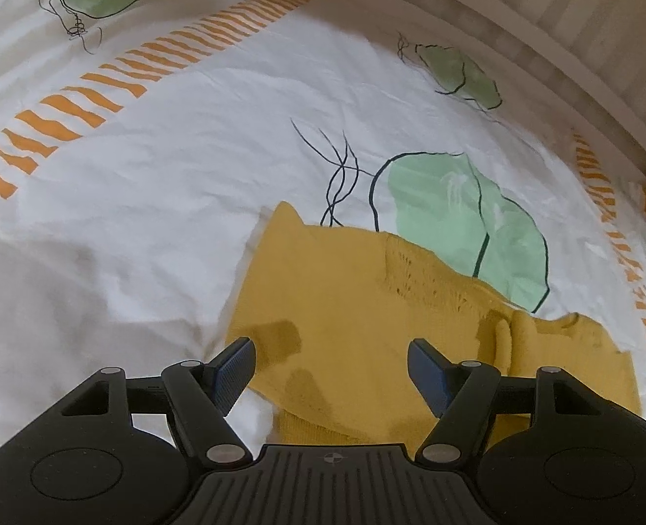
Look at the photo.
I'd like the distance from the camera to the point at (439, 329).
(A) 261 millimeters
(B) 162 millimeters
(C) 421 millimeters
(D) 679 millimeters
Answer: (A) 261 millimeters
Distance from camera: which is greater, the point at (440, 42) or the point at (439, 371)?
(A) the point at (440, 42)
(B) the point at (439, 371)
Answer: (A) the point at (440, 42)
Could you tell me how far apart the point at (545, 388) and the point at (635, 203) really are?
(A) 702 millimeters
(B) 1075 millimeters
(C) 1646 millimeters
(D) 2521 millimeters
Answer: (B) 1075 millimeters
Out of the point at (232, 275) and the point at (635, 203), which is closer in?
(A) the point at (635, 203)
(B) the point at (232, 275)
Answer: (B) the point at (232, 275)
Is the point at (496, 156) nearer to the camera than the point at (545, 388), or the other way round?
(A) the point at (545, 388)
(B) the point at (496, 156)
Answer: (A) the point at (545, 388)
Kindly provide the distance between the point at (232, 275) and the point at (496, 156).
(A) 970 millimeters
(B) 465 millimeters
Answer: (B) 465 millimeters
